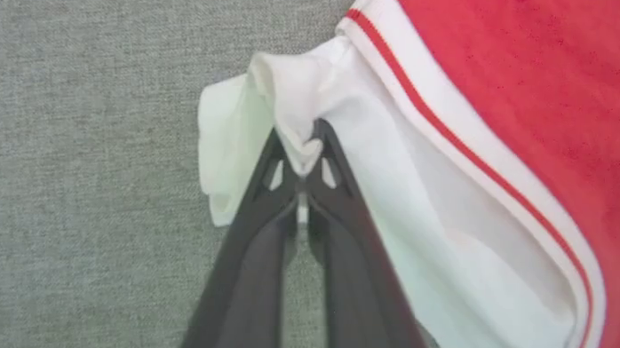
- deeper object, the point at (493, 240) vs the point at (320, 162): point at (493, 240)
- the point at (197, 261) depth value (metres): 0.143
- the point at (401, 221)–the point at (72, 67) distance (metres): 0.114
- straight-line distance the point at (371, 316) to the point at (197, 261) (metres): 0.090
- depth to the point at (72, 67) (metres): 0.134
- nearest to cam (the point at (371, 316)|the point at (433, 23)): point at (371, 316)
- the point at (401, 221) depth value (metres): 0.122
